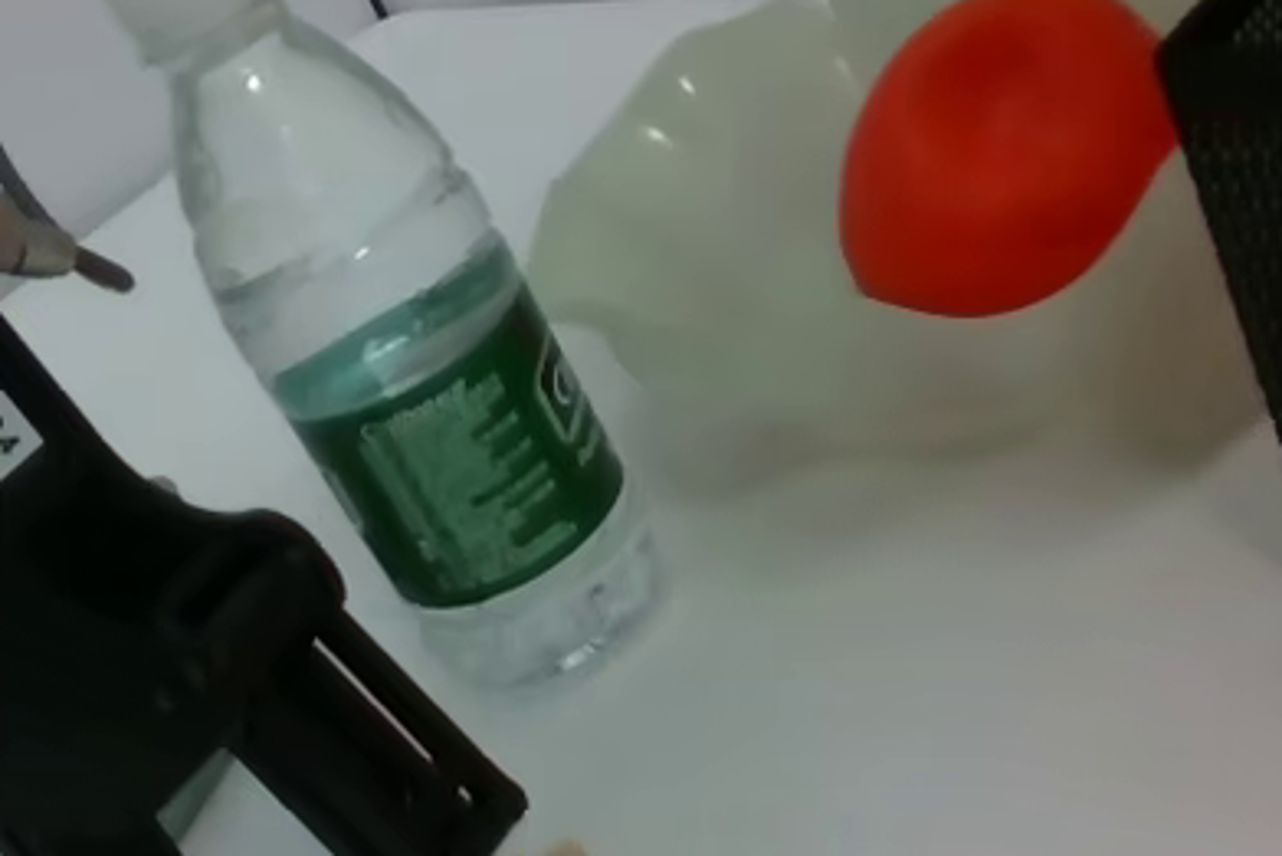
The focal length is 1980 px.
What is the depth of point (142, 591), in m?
0.290
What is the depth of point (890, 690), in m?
0.387
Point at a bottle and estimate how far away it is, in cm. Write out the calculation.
Location: (355, 260)
Endpoints: (258, 371), (490, 223)
Size in pixels = √((490 − 258)² + (371 − 223)²) = 275 px
Actual size ≈ 5.7 cm
Depth = focal length × actual size ÷ size in pixels = 1980 × 5.7 ÷ 275 = 41.0 cm
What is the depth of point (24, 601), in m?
0.284
